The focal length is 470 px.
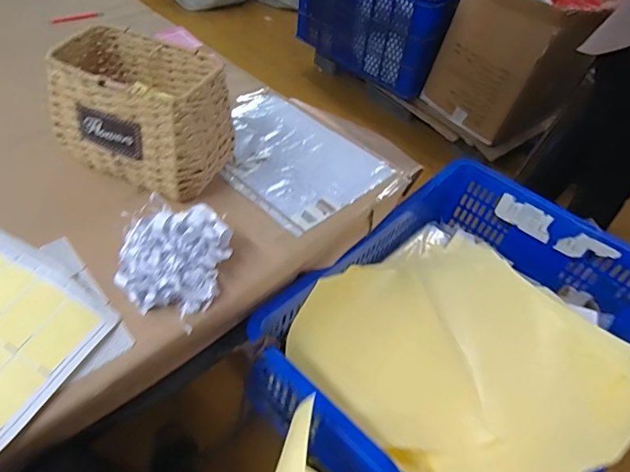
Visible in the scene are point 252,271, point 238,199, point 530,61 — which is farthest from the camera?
point 530,61

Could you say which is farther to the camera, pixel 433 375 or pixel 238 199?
pixel 433 375

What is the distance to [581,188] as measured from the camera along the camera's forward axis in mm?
1512

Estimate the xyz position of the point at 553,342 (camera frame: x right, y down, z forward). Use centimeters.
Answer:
(33.5, 15.1, 72.5)

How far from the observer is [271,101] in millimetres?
869

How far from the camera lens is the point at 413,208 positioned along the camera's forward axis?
33.97 inches

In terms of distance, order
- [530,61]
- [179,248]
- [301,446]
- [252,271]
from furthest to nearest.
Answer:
[530,61], [252,271], [179,248], [301,446]

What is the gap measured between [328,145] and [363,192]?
0.123 meters

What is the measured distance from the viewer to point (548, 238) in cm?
91.7

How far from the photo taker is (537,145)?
5.805ft

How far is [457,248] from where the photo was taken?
0.928 meters

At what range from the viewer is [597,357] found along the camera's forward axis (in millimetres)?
675

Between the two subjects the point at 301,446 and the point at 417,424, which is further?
the point at 417,424

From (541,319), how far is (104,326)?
62.7 cm

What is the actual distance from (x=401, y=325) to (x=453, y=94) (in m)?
1.297

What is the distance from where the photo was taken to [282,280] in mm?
652

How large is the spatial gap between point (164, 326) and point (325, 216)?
277 mm

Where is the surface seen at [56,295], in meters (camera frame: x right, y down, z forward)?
(-0.299, 0.069, 0.511)

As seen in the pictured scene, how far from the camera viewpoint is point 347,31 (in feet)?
6.607

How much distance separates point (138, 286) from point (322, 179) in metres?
0.332

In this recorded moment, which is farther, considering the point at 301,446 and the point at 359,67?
the point at 359,67

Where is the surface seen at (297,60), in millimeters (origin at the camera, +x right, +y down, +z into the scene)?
(-99, -914, 2424)

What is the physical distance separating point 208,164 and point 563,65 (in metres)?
1.395
